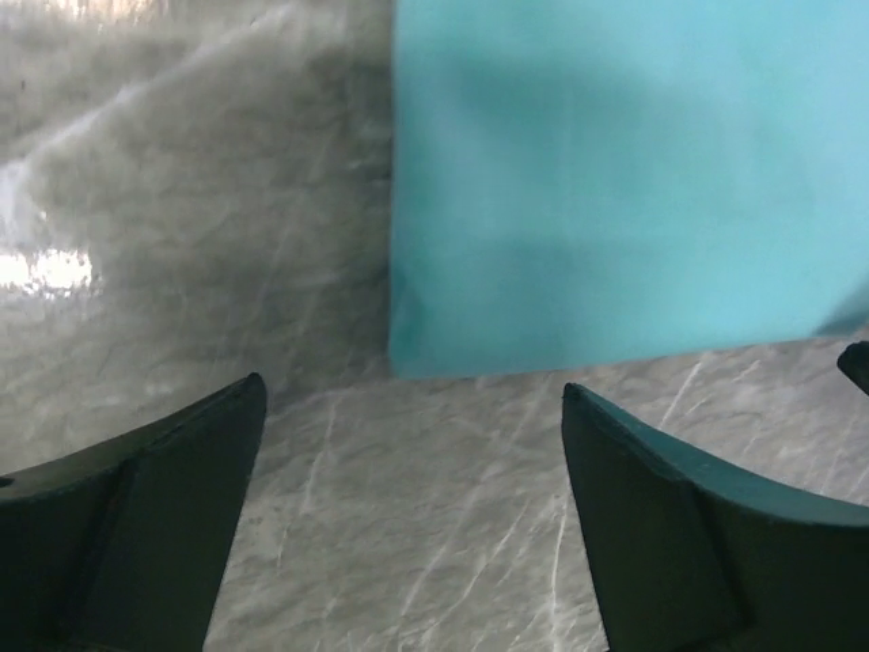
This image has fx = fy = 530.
[INFO] the teal cloth at 632,179 left-right relation to gripper: right
[INFO] gripper approach offset of the teal cloth at 632,179: 6.3 cm
